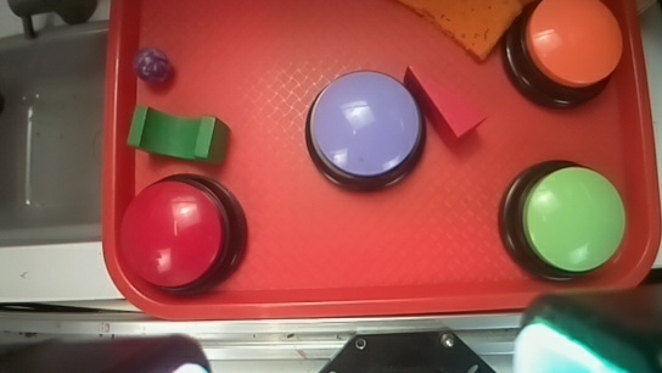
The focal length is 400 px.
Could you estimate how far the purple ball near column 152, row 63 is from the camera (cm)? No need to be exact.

28

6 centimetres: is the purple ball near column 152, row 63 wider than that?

nope

